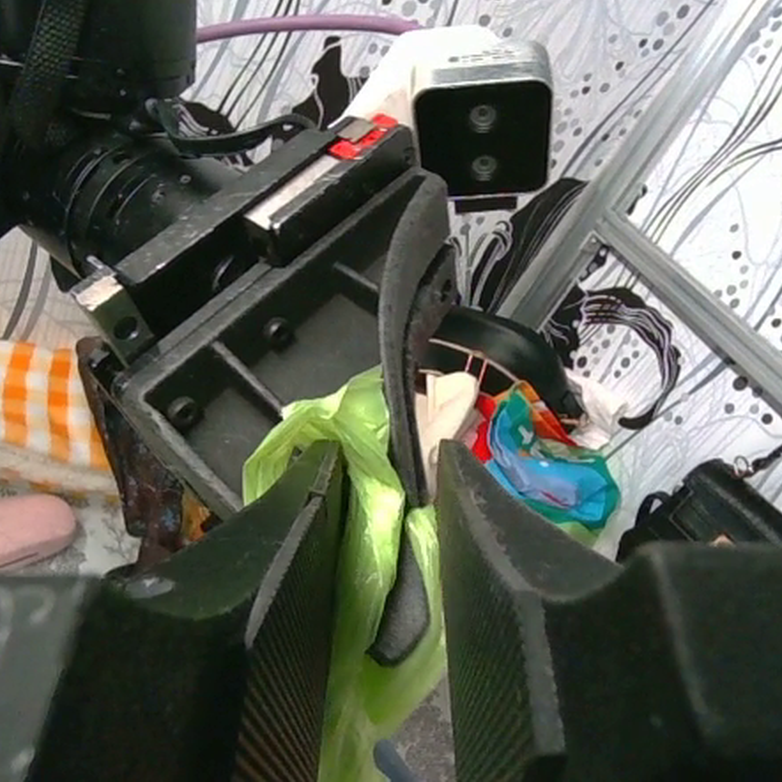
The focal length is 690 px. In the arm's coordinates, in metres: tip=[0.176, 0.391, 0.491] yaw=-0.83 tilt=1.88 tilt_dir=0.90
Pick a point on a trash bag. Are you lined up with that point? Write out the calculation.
Trash bag: pixel (370, 697)
Where the gripper would land if it went straight down: (386, 451)
Gap right in the picture ≈ 0.014 m, ignoring height (the point only appears left of the landing spot because of the viewpoint)
Gap up in the picture ≈ -0.034 m
Picture right, in the arm's axes = (cos(yaw), sin(yaw)) = (cos(-0.83), sin(-0.83)) = (0.675, -0.738)
Picture up, in the arm's axes = (-sin(yaw), cos(yaw)) = (0.738, 0.675)
Move = gap right · picture right + gap up · picture up = 0.014 · (0.675, -0.738) + (-0.034) · (0.738, 0.675) = (-0.016, -0.033) m
New position = tip + move = (0.176, 0.391) + (-0.016, -0.033) = (0.160, 0.358) m
Distance to move = √((-0.016)² + (-0.033)²) = 0.037 m
Lined up (within 0.02 m)? 0.037 ≥ 0.02, so no
